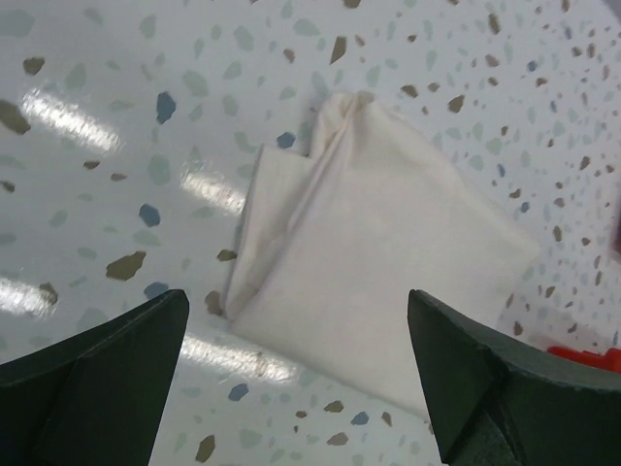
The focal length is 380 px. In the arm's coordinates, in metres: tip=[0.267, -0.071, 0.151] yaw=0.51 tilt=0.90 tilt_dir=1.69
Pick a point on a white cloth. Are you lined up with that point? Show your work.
White cloth: at (367, 220)
Where the gripper would land, going straight down: (218, 263)
Offset right in the image ~ 0.127 m
Offset up in the image ~ 0.032 m
Image right, in the arm's axes = (cos(yaw), sin(yaw)) = (cos(0.51), sin(0.51)) = (0.873, 0.488)
Image up, in the arm's axes = (-sin(yaw), cos(yaw)) = (-0.488, 0.873)
Move = offset right * image right + offset up * image up = 0.127 * (0.873, 0.488) + 0.032 * (-0.488, 0.873) = (0.095, 0.090) m
Target = tip + move = (0.267, -0.071) + (0.095, 0.090) = (0.362, 0.019) m
Distance to move = sqrt(0.095**2 + 0.090**2) = 0.131 m
Lined up (within 0.02 m)? 0.131 >= 0.02, so no
